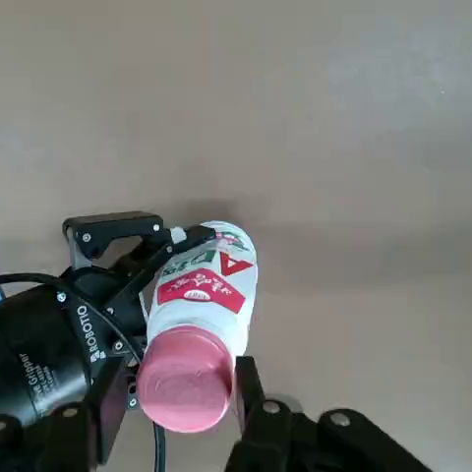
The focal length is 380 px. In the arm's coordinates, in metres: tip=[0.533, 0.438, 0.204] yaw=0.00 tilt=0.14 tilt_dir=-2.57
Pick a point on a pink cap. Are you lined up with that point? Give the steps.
Pink cap: at (182, 380)
Going straight down, the gripper lands at: (183, 371)
Gap right in the picture: about 0.000 m
Gap up in the picture: about 0.000 m
Picture right, in the arm's axes = (cos(yaw), sin(yaw)) = (cos(0.00), sin(0.00)) = (1.000, 0.000)
Picture up, in the arm's axes = (-sin(yaw), cos(yaw)) = (0.000, 1.000)
Move = gap right * picture right + gap up * picture up = 0.000 * (1.000, 0.000) + 0.000 * (0.000, 1.000) = (0.000, 0.000) m
New position = tip + move = (0.533, 0.438) + (0.000, 0.000) = (0.533, 0.438) m
Distance to move = sqrt(0.000^2 + 0.000^2) = 0.000 m
Lined up (within 0.02 m)? 0.000 < 0.02, so yes
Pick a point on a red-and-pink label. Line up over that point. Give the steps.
Red-and-pink label: at (208, 278)
Going straight down, the gripper lands at: (183, 371)
Gap right in the picture: about 0.004 m
Gap up in the picture: about 0.023 m
Picture right, in the arm's axes = (cos(yaw), sin(yaw)) = (cos(0.00), sin(0.00)) = (1.000, 0.000)
Picture up, in the arm's axes = (-sin(yaw), cos(yaw)) = (0.000, 1.000)
Move = gap right * picture right + gap up * picture up = 0.004 * (1.000, 0.000) + 0.023 * (0.000, 1.000) = (0.004, 0.023) m
New position = tip + move = (0.533, 0.438) + (0.004, 0.023) = (0.537, 0.461) m
Distance to move = sqrt(0.004^2 + 0.023^2) = 0.023 m
Lined up already (within 0.02 m)? 0.023 >= 0.02, so no
